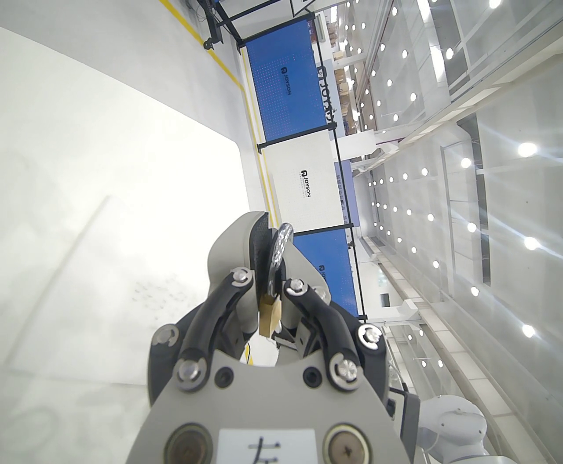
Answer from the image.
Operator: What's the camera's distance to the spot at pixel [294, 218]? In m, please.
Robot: 3.137 metres
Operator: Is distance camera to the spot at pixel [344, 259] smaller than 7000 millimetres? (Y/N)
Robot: Y
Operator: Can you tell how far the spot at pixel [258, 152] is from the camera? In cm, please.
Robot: 313.8 centimetres
